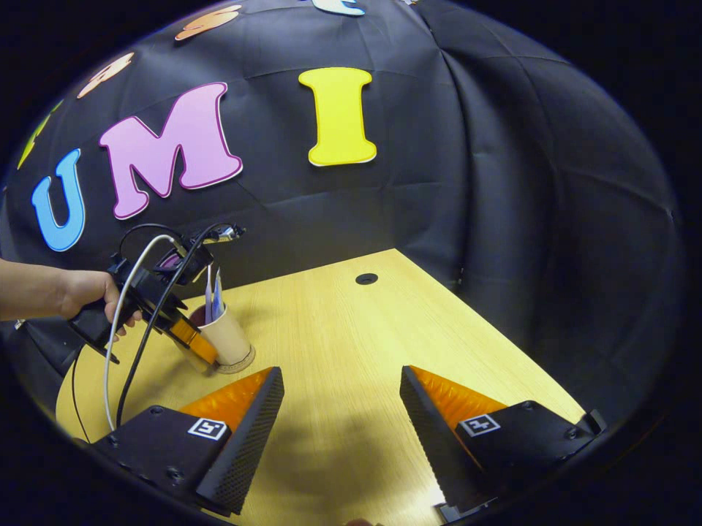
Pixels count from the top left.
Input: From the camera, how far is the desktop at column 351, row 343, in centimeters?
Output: Looks like 36.5 cm.
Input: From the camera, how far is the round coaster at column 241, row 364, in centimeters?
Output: Looks like 33.6 cm.
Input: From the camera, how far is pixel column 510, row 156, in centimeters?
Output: Looks like 43.9 cm.
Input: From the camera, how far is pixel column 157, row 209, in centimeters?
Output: Looks like 41.0 cm.
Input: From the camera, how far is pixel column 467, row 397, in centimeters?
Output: Looks like 9.2 cm.
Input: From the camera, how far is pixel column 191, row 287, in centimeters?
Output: Looks like 58.7 cm.
